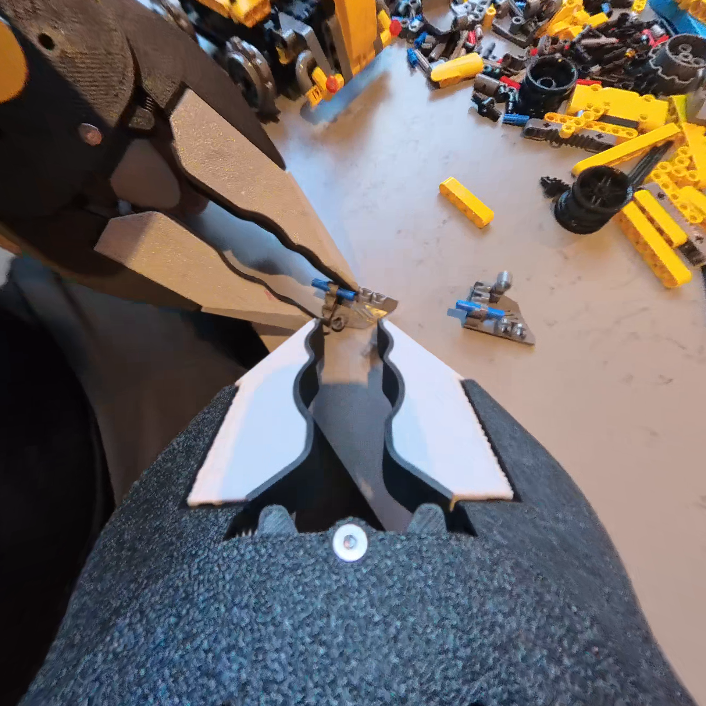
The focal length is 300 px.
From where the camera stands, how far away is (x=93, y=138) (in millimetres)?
98

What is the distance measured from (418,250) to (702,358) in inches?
6.24

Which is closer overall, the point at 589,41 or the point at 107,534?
the point at 107,534

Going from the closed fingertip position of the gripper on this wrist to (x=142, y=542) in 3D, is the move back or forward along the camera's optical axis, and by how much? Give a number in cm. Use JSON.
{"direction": "back", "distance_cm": 9.8}

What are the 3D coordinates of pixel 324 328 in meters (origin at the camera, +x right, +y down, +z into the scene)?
(-0.016, -0.014, 0.171)

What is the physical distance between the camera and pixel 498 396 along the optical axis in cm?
15.6

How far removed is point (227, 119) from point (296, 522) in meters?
0.187

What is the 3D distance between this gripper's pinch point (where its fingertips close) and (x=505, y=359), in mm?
86

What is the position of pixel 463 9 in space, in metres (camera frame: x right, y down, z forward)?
(0.084, -0.260, 0.224)

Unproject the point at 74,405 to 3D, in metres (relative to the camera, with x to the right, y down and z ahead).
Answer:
(-0.217, 0.041, 0.231)

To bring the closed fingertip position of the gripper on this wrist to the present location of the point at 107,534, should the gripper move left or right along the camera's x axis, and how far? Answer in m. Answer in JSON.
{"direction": "left", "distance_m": 0.046}

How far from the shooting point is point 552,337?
0.162 metres

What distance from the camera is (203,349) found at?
27.6 centimetres

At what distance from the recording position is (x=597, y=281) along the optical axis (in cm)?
16.9

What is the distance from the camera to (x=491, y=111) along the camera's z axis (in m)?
0.201

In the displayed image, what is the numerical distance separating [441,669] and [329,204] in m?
0.210

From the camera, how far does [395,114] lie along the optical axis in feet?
0.694

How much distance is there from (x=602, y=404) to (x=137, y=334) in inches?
13.41

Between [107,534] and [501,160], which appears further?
[501,160]

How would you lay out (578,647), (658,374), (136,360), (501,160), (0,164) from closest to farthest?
1. (578,647)
2. (0,164)
3. (658,374)
4. (501,160)
5. (136,360)

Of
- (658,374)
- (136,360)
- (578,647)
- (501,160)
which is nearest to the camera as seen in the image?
(578,647)

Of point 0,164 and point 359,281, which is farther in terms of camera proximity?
point 359,281

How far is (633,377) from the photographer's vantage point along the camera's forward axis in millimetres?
154

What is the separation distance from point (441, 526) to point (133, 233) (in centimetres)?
13.9

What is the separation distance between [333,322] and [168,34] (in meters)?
0.125

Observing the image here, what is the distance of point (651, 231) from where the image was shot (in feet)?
0.551

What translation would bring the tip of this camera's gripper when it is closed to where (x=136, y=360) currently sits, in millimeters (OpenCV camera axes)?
(-186, 20, 103)
